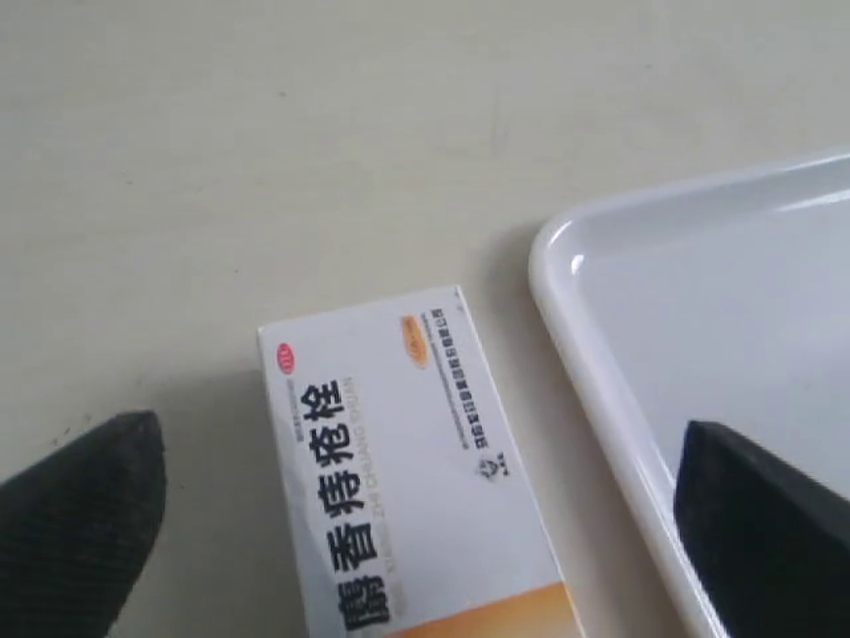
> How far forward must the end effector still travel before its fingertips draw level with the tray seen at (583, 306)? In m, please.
Roughly 0.108 metres ahead of the tips.
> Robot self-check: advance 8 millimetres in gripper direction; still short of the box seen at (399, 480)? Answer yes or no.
yes
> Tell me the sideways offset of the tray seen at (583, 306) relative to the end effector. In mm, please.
54 millimetres to the right, approximately.
